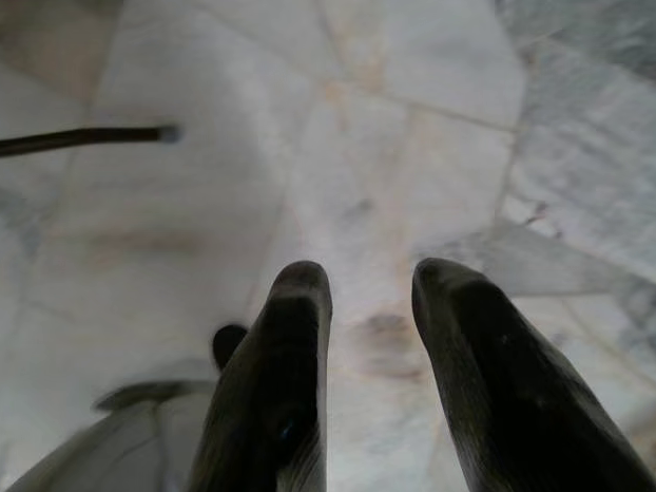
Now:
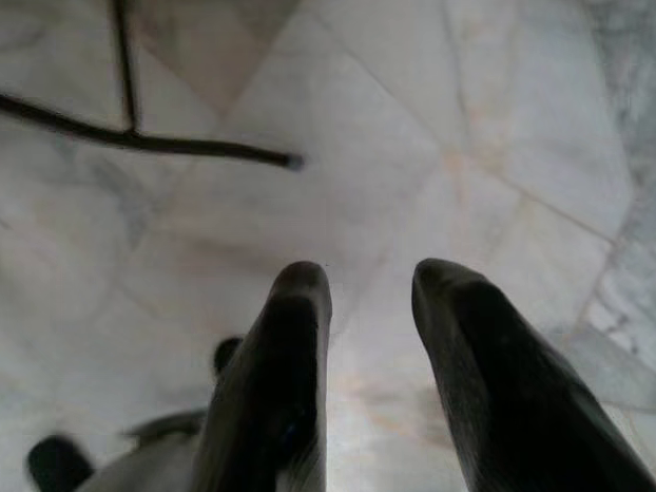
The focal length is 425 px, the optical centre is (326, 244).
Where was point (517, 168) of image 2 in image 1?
[399, 81]
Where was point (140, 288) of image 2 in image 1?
[48, 299]
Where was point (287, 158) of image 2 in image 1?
[158, 132]
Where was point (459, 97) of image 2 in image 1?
[324, 24]
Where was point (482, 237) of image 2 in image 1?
[378, 160]
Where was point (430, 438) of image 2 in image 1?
[369, 373]
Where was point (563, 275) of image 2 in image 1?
[470, 177]
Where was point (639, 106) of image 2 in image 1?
out of view
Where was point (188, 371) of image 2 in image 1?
[116, 366]
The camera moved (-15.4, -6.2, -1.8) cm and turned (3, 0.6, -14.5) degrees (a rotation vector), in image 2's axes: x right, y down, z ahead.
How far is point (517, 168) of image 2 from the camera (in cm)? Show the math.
In image 1: (399, 81)
Lens distortion: small
With the camera's turn undone = (399, 81) rotated by (-3, -0.6, 14.5) degrees = (428, 128)
Parallax in x = 428 − 517 = -89 px
Pixels from centre = 428 − 326 = 102 px
Depth = (focal length × move right − pixels from centre × move ahead) ÷ parallax = (425 × (-15.4) − 102 × (-1.8)) ÷ (-89) = (-6545 − (-183.6)) ÷ (-89) = -6361.4 ÷ (-89) = 71.5 cm
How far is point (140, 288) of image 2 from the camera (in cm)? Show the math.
In image 1: (48, 299)
Lens distortion: small
With the camera's turn undone = (48, 299) rotated by (-3, -0.6, 14.5) degrees = (33, 249)
Parallax in x = 33 − 140 = -107 px
Pixels from centre = 33 − 326 = -293 px
Depth = (focal length × move right − pixels from centre × move ahead) ÷ parallax = (425 × (-15.4) − (-293) × (-1.8)) ÷ (-107) = (-6545 − 527.4) ÷ (-107) = -7072.4 ÷ (-107) = 66.1 cm
